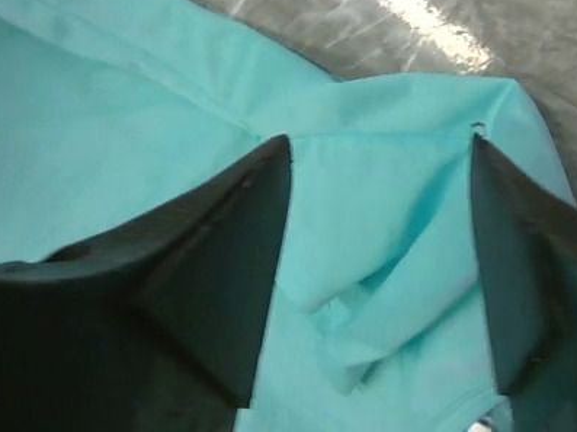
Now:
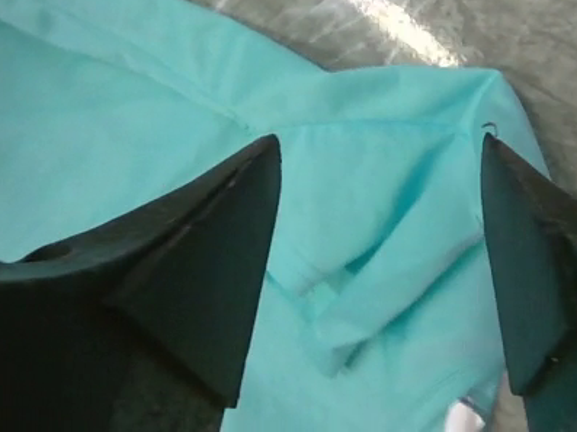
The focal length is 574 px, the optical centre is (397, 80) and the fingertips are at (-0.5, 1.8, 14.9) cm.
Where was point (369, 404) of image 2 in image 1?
[385, 420]
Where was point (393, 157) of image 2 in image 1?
[406, 172]
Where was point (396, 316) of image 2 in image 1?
[412, 336]
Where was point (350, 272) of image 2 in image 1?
[365, 291]
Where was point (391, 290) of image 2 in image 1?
[407, 310]
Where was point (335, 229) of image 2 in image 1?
[346, 245]
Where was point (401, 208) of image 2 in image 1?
[416, 226]
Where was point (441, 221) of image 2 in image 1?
[456, 242]
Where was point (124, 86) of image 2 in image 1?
[139, 93]
